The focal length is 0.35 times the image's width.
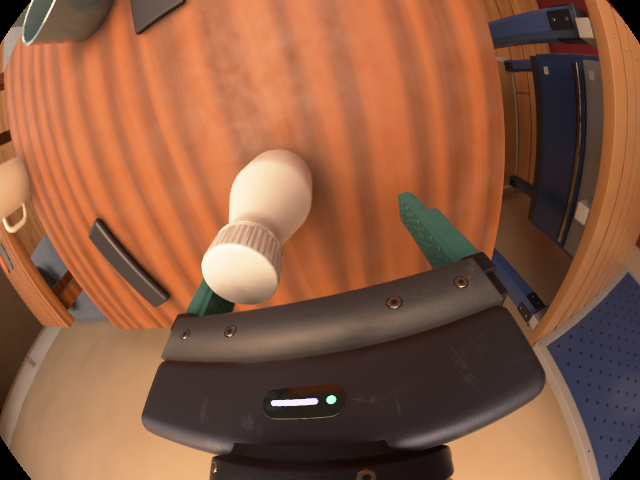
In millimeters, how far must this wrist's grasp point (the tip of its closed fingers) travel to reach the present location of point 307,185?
29

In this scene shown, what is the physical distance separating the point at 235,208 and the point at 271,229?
0.091ft

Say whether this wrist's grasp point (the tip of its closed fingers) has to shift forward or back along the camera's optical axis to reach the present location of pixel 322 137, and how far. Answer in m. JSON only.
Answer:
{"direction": "forward", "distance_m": 0.026}

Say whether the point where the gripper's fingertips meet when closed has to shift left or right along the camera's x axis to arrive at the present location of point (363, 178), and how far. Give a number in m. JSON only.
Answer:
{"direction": "right", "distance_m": 0.040}

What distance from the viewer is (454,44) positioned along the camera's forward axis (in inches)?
4.89

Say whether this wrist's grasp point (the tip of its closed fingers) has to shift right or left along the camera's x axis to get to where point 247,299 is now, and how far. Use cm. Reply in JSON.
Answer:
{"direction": "left", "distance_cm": 3.2}

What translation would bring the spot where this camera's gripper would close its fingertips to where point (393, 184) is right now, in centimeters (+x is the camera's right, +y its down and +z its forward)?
(7.0, -4.3, 4.9)

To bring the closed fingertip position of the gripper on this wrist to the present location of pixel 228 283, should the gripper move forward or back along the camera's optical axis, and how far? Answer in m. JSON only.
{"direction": "back", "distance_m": 0.063}

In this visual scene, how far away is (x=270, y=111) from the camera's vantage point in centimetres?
16.4

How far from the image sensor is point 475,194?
0.677 feet

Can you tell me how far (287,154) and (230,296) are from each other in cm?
11.8

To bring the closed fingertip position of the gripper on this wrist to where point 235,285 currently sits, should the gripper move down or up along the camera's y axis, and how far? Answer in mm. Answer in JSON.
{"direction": "down", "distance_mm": 28}

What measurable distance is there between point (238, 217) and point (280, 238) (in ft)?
0.079

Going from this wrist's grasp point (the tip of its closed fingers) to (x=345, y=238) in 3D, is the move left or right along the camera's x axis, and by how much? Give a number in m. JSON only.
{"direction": "right", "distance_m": 0.027}

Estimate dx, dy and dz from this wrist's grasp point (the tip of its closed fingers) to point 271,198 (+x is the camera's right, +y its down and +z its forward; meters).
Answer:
(-0.026, -0.013, -0.034)

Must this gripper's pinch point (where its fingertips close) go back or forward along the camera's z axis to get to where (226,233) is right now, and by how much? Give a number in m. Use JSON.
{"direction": "back", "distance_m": 0.066}

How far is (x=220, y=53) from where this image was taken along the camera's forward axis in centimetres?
13.1

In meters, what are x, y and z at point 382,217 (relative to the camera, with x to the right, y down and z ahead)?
(0.063, -0.023, 0.221)

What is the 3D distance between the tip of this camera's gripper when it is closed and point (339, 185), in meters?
0.067

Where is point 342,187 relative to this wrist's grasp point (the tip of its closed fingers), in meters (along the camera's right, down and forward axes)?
(0.021, -0.039, 0.051)
